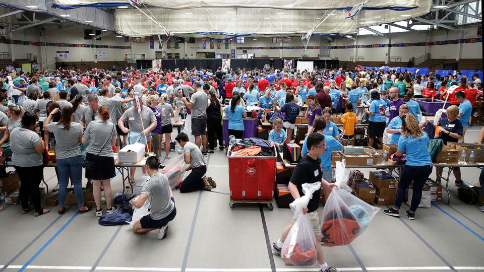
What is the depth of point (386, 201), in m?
5.484
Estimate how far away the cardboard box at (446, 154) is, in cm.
545.3
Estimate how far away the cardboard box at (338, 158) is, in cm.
549.6
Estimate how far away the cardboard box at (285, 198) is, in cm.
540.2
